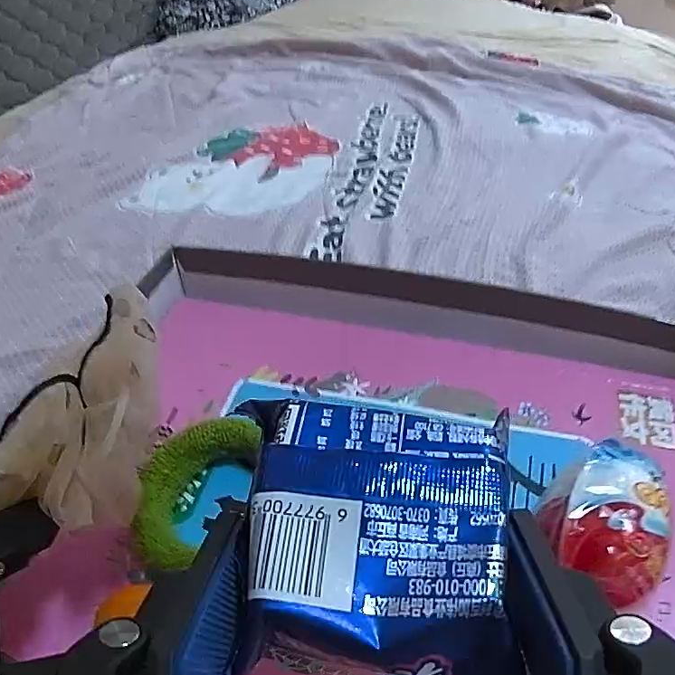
Prompt: How much jaw opening does the white barcode label at (304, 552) require?
Response: Around 20 mm across.

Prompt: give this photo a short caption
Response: gripper holding a blue snack packet

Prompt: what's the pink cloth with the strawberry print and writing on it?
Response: it looks like a pink blanket or sheet with strawberries and bears on it.

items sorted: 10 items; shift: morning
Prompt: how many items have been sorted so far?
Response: 10 items

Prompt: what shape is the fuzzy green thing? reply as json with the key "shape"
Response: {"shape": "curved, like a c"}

